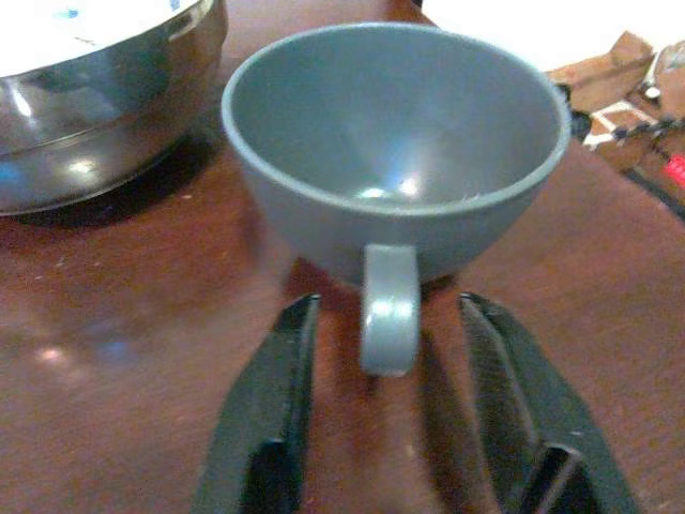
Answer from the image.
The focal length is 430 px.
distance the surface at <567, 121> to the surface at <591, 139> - 92.0 centimeters
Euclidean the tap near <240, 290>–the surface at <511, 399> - not in the image
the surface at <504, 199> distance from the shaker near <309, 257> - not visible
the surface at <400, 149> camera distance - 18.2 centimeters
